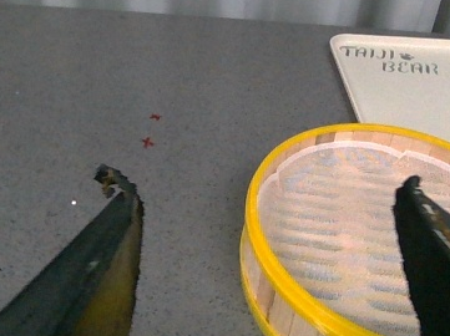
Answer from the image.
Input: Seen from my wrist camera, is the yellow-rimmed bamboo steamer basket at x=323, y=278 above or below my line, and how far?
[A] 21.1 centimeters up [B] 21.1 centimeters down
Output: B
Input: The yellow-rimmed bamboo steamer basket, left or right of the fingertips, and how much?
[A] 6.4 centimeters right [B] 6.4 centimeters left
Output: A
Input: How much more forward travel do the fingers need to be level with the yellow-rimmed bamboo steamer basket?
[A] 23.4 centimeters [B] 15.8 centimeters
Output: B
